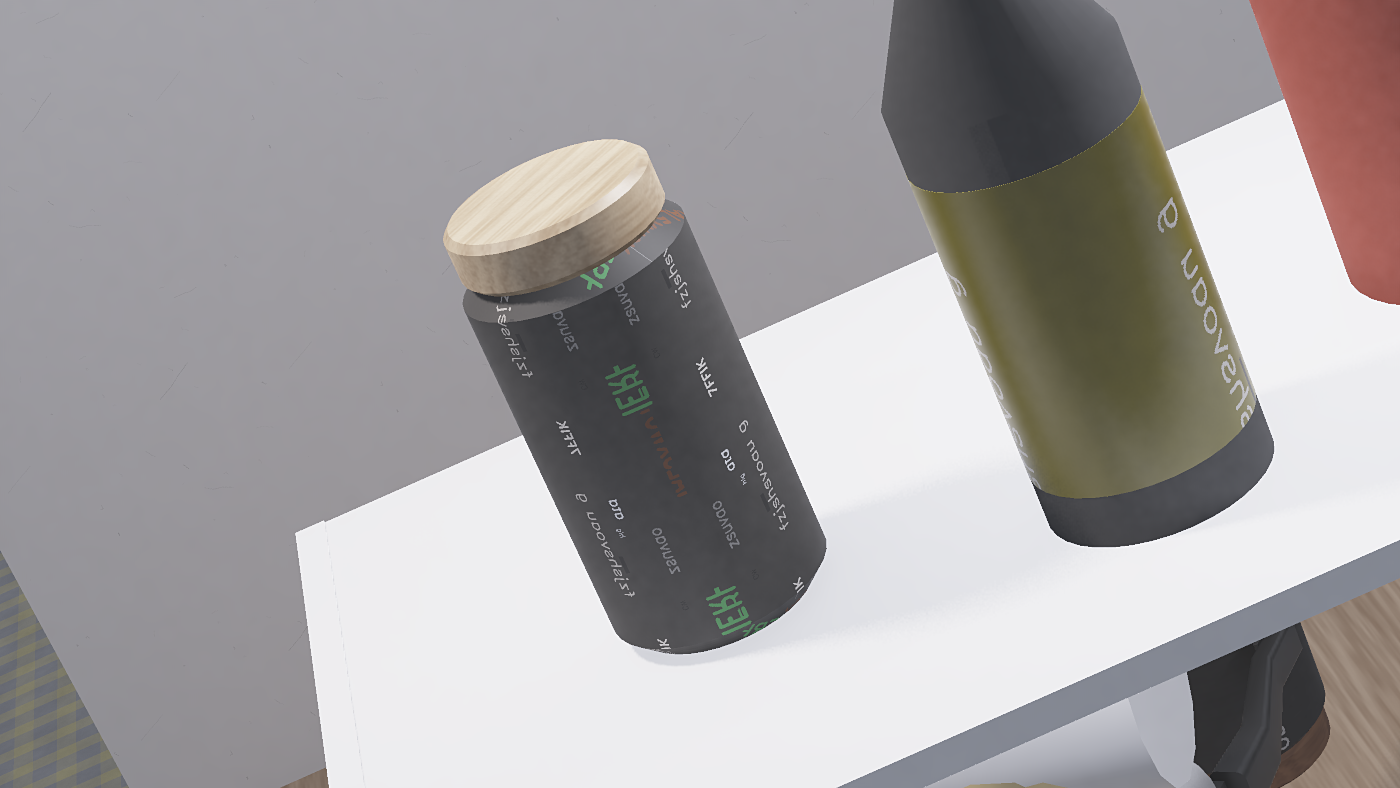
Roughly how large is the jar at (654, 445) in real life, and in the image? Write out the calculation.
Actual span ≈ 13.4 cm
Endpoints: (530, 161), (739, 639)
Apparent span = sqrt((739 - 530)^2 + (639 - 161)^2) = 522 px
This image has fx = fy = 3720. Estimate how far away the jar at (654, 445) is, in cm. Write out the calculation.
Depth = focal length * actual span / apparent span = 3720 * 13.4 / 522 = 95.5 cm
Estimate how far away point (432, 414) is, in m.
2.235
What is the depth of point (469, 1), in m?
2.147
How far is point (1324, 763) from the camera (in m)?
1.882
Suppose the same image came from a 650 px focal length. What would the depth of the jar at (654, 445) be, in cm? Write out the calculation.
Depth = focal length * actual span / apparent span = 650 * 13.4 / 522 = 16.7 cm
